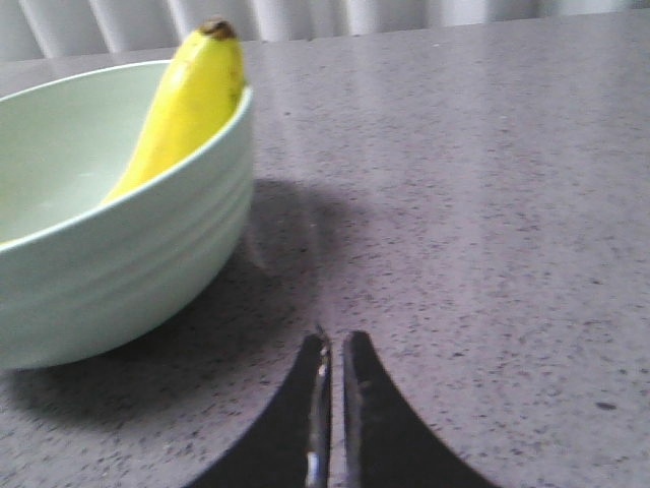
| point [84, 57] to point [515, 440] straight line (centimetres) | 85.2 |
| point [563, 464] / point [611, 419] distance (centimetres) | 2.6 |
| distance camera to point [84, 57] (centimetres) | 80.2 |
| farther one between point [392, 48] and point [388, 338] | point [392, 48] |
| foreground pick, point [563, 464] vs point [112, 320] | point [563, 464] |
